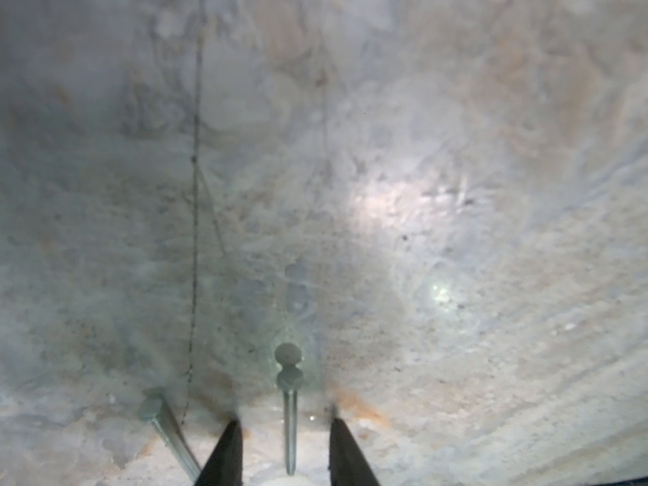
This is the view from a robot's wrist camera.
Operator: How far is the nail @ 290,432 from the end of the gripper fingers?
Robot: approximately 0.3 centimetres
